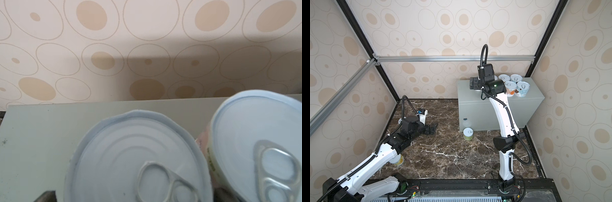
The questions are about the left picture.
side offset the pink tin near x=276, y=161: 3 inches to the right
